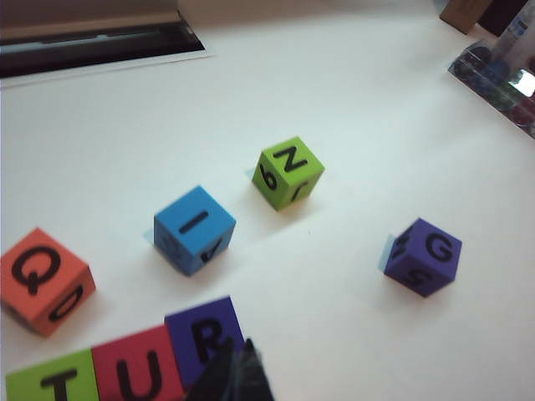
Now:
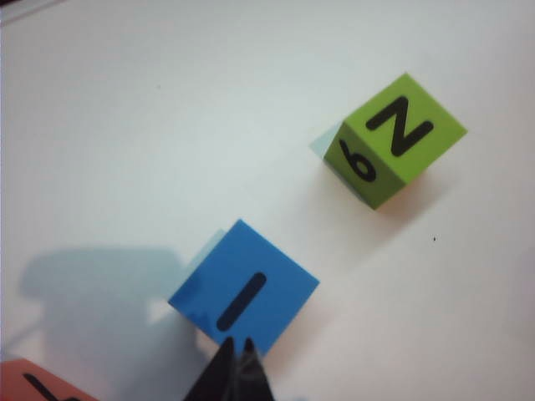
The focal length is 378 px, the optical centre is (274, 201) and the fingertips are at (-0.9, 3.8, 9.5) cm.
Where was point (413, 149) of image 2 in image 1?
[296, 170]
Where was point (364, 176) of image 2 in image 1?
[271, 187]
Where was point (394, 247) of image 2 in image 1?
[286, 233]
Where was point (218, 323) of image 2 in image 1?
[180, 230]
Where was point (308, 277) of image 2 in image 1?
[230, 218]
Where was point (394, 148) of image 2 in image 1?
[286, 168]
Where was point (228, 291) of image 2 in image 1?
[187, 216]
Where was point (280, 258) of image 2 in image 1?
[217, 206]
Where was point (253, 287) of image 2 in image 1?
[201, 216]
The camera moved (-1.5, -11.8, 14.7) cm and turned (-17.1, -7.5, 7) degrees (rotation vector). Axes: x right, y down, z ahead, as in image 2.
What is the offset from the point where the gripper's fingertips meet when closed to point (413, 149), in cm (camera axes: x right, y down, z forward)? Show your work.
Match in image 1: (296, 170)
Lens distortion: small
Without the rotation = (296, 170) rotated by (17.1, 7.5, -7) degrees = (338, 42)
Parallax in y = 42 − 149 = -107 px
Pixels from centre = 42 − 201 = -159 px
Depth = (focal length × move down − pixels from centre × move ahead) / parallax = (378 × (-11.8) − (-159) × 14.7) / (-107) = (-4460.4 − (-2337.3)) / (-107) = -2123.1 / (-107) = 19.8 cm
Right of the camera = (x − centre x) × depth / focal length = (413 − 274) × 19.8 / 378 = 7.3 cm
Down from the camera = (y − centre y) × depth / focal length = (149 − 201) × 19.8 / 378 = -2.7 cm
Offset = (right, down, depth) − fingertips = (7.3, -2.7, 19.8) − (-0.9, 3.8, 9.5) = (8.2, -6.5, 10.3) cm
Between the fingers? no
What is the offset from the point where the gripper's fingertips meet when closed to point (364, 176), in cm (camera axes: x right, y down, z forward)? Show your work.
Match in image 1: (271, 187)
Lens distortion: small
Without the rotation = (271, 187) rotated by (17.1, 7.5, -7) degrees = (313, 66)
Parallax in y = 66 − 176 = -110 px
Pixels from centre = 66 − 201 = -135 px
Depth = (focal length × move down − pixels from centre × move ahead) / parallax = (378 × (-11.8) − (-135) × 14.7) / (-110) = (-4460.4 − (-1984.5)) / (-110) = -2475.9 / (-110) = 22.5 cm
Right of the camera = (x − centre x) × depth / focal length = (364 − 274) × 22.5 / 378 = 5.4 cm
Down from the camera = (y − centre y) × depth / focal length = (176 − 201) × 22.5 / 378 = -1.5 cm
Offset = (right, down, depth) − fingertips = (5.4, -1.5, 22.5) − (-0.9, 3.8, 9.5) = (6.3, -5.3, 13.0) cm
Between the fingers? no
